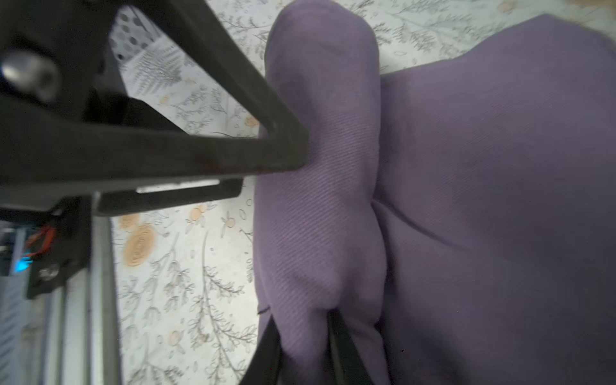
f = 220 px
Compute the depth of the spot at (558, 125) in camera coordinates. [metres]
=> 0.125 m
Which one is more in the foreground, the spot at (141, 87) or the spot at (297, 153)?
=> The spot at (297, 153)
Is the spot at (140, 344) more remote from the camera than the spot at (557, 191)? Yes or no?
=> Yes
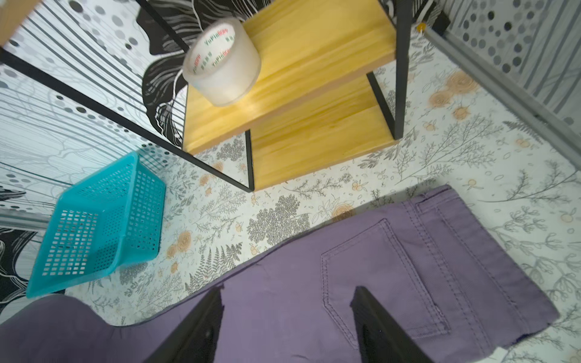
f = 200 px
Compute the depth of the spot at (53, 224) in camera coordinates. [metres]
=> 0.560 m
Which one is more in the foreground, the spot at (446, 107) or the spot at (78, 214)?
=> The spot at (446, 107)
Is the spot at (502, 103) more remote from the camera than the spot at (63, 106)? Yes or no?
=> No
